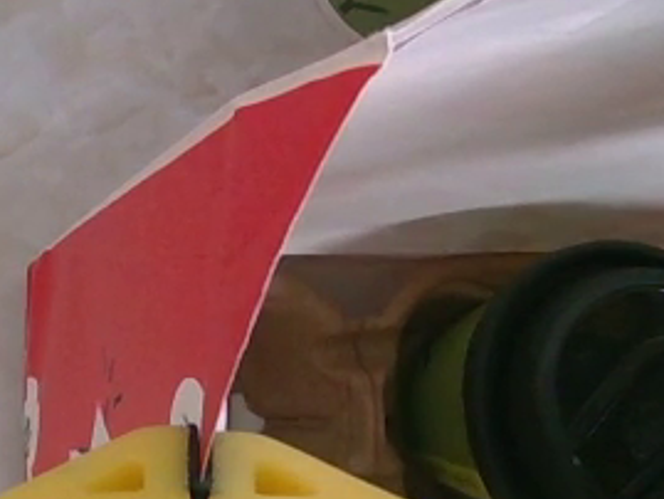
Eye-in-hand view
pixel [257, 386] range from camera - 33.4 centimeters.
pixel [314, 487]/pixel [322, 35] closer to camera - Pixel [314, 487].
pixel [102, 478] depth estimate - 8.2 centimeters.
